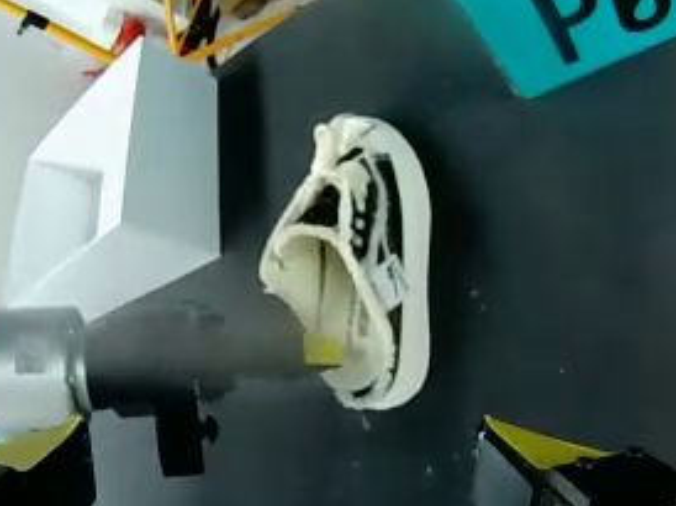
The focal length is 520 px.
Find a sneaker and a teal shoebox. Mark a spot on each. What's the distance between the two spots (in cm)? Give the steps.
Sneaker: at (346, 248), depth ≈ 37.6 cm
Teal shoebox: at (571, 20), depth ≈ 31.2 cm
Offset across the image ≈ 23.2 cm
Depth offset = 37.6 − 31.2 = 6.4 cm
Total distance = √(offset across the image² + depth offset²) = √(23.2² + 6.4²) = 24.1 cm
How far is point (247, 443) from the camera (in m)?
0.512
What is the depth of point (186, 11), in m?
2.214
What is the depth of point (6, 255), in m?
1.659
